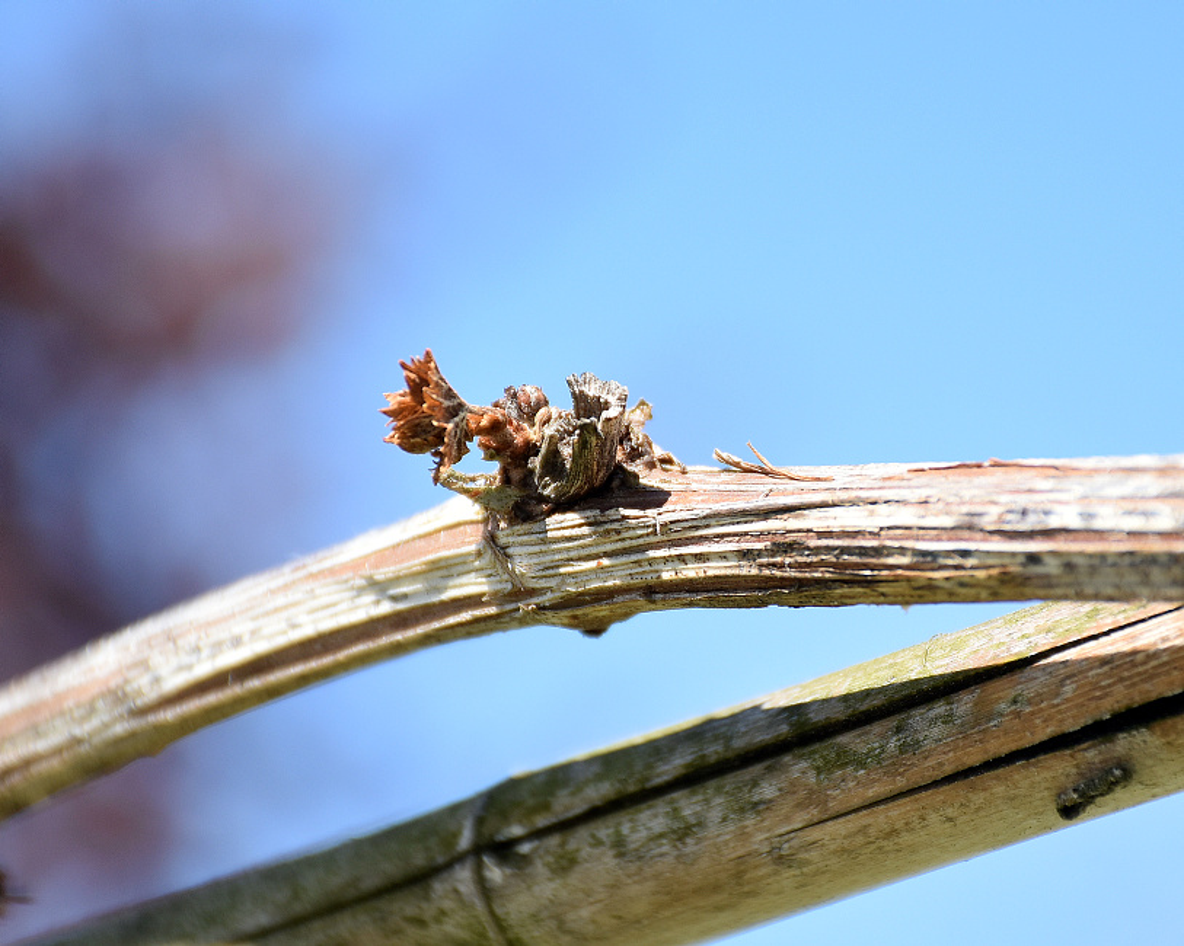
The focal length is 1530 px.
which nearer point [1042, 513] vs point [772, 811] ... Point [1042, 513]
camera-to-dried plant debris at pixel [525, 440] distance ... 10.3 cm
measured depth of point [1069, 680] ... 10.0 cm
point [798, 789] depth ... 10.9 cm
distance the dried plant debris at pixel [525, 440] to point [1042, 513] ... 3.4 cm
